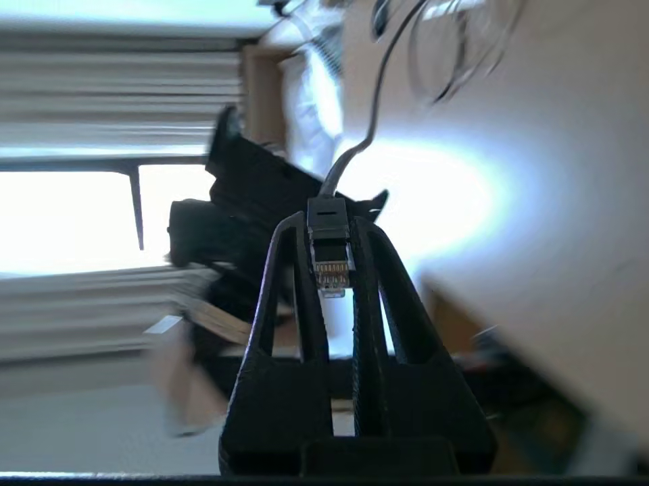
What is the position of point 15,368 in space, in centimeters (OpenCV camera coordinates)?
(-208.4, 85.2, 279.4)

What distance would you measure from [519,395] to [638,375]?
26.3 cm

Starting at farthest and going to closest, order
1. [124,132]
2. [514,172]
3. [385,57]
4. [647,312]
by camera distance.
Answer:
[124,132] > [385,57] > [514,172] > [647,312]

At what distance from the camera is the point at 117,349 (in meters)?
2.966

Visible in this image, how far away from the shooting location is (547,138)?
0.491m

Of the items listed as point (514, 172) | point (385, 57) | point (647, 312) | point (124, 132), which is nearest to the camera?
point (647, 312)

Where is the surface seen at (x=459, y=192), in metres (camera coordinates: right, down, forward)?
(0.200, -0.076, 0.672)

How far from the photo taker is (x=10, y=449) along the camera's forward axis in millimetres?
2443

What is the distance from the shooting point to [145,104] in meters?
2.604

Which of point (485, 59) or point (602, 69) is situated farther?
point (485, 59)

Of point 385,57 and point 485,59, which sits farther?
point 385,57

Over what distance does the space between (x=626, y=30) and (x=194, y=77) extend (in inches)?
103.35

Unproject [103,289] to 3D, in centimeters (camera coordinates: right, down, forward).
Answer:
(-148.6, 31.2, 284.0)

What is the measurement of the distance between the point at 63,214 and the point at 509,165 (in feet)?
9.545

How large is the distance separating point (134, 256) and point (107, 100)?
102.1 centimetres

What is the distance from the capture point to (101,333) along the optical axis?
2.906 metres

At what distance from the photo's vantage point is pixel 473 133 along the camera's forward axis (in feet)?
2.046

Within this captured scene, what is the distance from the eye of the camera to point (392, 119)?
0.871 m

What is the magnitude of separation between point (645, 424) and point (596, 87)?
0.309 m

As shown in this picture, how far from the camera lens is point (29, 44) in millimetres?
2350

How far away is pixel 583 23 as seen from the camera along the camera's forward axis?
43.5 centimetres

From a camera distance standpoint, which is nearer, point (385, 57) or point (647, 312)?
point (647, 312)

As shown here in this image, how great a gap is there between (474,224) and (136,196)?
2.651 m
